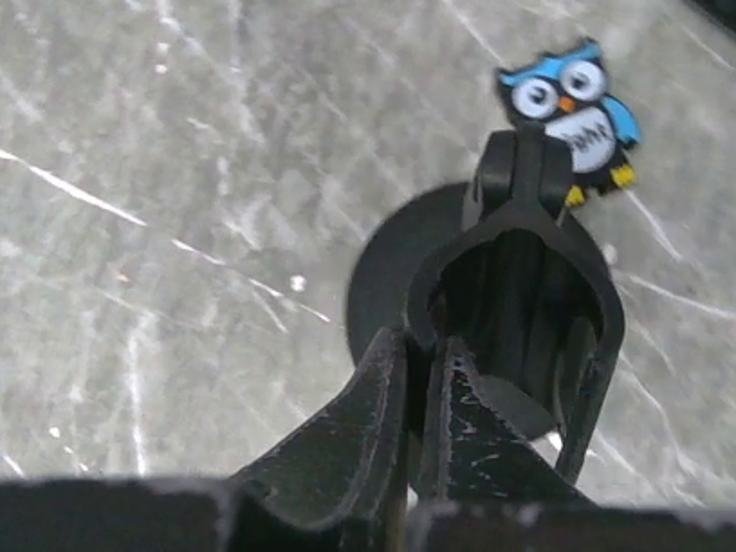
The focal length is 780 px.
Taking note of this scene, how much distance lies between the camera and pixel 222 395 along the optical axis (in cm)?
36.3

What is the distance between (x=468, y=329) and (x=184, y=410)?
0.24m

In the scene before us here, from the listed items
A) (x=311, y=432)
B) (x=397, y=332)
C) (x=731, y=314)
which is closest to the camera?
(x=311, y=432)

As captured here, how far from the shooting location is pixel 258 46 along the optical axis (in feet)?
1.23

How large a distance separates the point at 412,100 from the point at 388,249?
0.237ft

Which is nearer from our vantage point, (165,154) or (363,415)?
(363,415)

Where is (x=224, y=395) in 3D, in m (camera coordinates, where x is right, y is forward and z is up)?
(-0.063, 0.363, -0.054)

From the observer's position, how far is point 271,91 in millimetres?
373

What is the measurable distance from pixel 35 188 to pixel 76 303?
2.30 inches

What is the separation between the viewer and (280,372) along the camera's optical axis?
1.184ft

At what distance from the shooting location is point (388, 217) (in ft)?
1.18

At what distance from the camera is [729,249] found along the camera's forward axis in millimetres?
340

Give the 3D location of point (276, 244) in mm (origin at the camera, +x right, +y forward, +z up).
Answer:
(-41, 366, 15)

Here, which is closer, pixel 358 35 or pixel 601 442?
pixel 601 442

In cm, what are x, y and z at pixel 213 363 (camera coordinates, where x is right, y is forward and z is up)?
(-6.9, 36.5, -4.0)

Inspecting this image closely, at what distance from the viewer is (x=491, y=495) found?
0.251 feet

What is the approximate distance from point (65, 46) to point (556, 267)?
0.32m

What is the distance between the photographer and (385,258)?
0.35m

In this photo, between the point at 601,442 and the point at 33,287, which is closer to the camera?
the point at 601,442

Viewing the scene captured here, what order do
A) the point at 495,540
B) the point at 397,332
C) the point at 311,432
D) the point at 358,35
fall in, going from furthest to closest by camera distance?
1. the point at 358,35
2. the point at 397,332
3. the point at 311,432
4. the point at 495,540

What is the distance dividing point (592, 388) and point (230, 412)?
241 mm

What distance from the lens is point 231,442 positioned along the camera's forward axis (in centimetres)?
36.1

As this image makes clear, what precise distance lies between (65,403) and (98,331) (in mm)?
35
